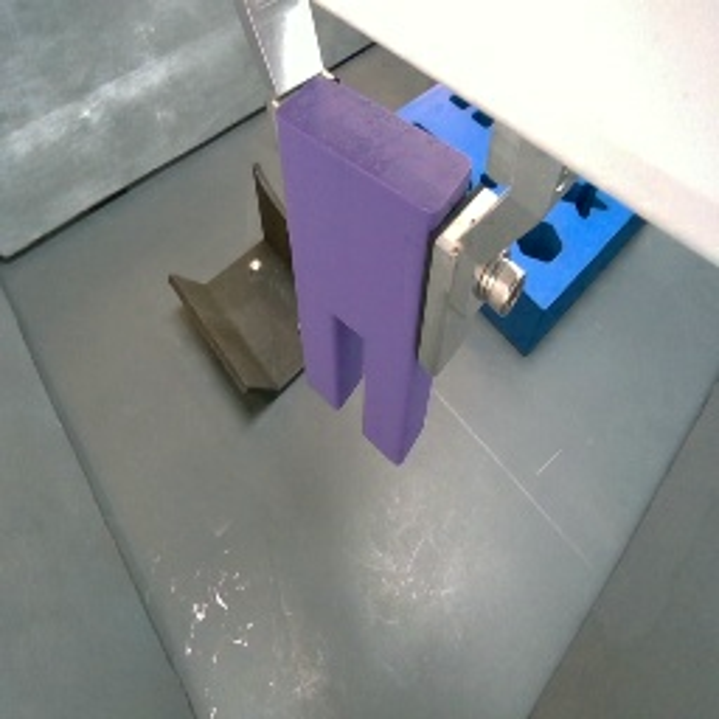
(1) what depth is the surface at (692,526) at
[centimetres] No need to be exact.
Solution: About 30 centimetres
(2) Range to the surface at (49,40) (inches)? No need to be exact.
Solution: About 18 inches
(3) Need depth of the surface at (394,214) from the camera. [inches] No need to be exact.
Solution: About 4 inches
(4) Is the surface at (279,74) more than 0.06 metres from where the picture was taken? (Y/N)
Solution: Y
